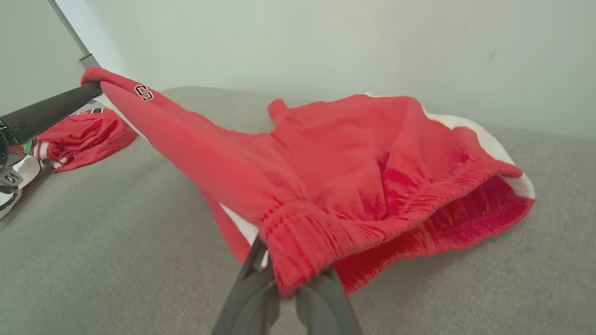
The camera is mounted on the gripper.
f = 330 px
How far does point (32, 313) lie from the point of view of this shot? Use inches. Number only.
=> 11.2
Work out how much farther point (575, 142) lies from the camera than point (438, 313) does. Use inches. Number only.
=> 3.9
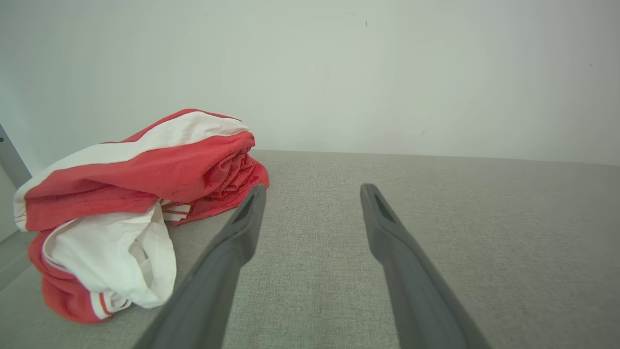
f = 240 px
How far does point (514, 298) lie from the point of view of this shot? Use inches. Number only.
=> 8.1
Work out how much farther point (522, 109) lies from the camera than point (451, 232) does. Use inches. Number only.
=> 12.7
